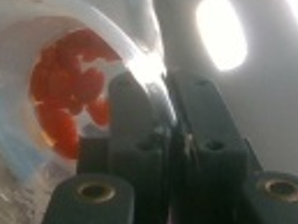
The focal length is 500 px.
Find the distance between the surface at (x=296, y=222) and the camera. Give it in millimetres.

Approximately 67 mm.

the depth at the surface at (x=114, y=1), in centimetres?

Approximately 18.9 cm.

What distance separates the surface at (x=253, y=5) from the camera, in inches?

Approximately 115.2 in.

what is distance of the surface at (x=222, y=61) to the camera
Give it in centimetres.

Approximately 313.2 cm.

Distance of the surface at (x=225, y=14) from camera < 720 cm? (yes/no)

Yes.

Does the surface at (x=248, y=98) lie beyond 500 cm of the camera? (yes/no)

No.

